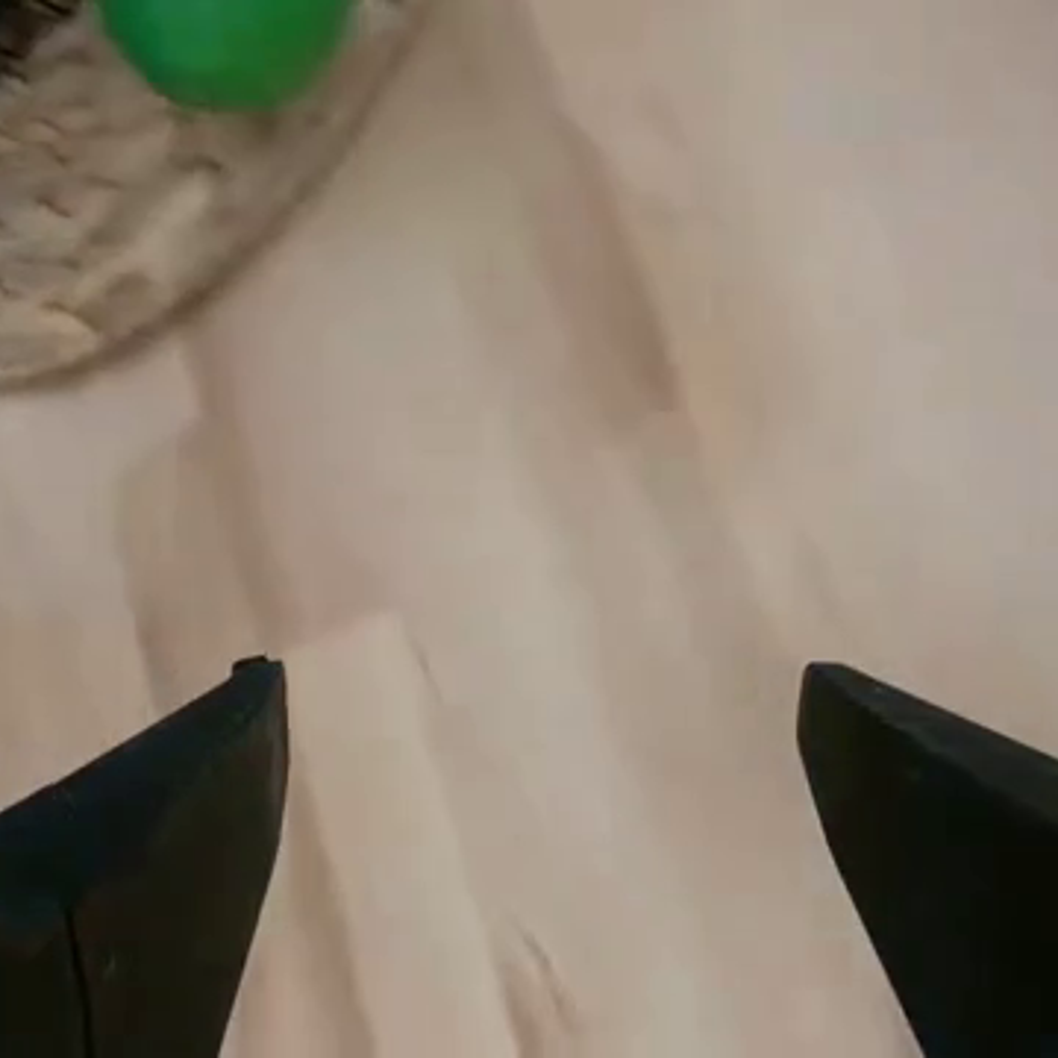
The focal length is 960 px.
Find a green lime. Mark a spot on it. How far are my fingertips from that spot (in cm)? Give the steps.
Where the fingertips would meet: pixel (560, 699), depth ≈ 10.9 cm
Green lime: pixel (224, 54), depth ≈ 23.1 cm
Forward = object depth - fingertip depth = 23.1 - 10.9 = 12.2 cm
Right of the fingertips ≈ -7.0 cm
Down from the fingertips ≈ -13.6 cm
Distance = √(forward² + right² + down²) = √(12.2² + (-7.0)² + (-13.6)²) = 19.6 cm
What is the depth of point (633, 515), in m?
0.232
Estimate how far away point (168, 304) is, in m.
0.298
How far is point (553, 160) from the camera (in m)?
0.249
